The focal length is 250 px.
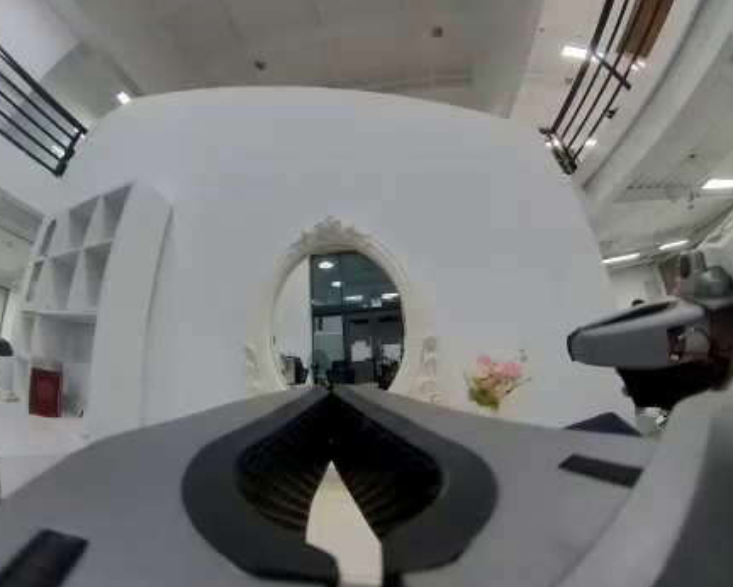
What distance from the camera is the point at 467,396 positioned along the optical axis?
2.448 ft

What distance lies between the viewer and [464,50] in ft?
10.901

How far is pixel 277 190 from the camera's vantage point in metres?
1.019

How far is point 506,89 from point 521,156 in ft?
13.517

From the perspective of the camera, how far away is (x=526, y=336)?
30.96 inches

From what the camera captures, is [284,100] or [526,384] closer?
[526,384]

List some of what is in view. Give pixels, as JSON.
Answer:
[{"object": "mirror", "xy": [352, 321]}]

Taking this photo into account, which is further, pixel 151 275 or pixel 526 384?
pixel 151 275

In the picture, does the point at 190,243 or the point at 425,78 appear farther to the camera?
the point at 425,78

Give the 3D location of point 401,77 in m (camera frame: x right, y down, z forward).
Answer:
(0.778, -3.934, 3.744)

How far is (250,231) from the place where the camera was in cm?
97.8

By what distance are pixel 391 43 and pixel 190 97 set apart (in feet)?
12.267

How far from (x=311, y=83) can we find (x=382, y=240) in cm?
459.3

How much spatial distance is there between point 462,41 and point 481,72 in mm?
725

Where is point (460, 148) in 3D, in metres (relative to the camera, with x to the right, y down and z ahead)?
(0.438, -0.629, 1.010)

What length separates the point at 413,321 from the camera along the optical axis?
820 millimetres

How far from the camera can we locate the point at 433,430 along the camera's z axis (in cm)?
7.4

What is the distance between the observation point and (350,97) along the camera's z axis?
1.162m
